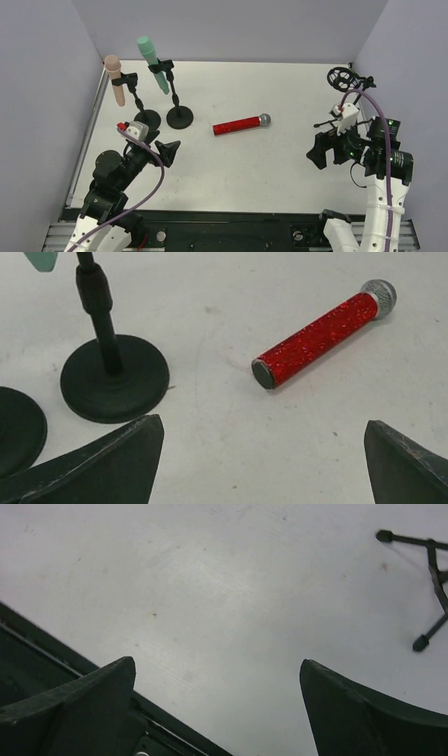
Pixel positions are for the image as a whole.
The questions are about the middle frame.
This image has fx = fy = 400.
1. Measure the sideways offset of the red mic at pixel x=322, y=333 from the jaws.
Right: 2.2 inches.
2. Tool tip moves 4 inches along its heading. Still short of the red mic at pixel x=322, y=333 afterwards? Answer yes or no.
Yes.
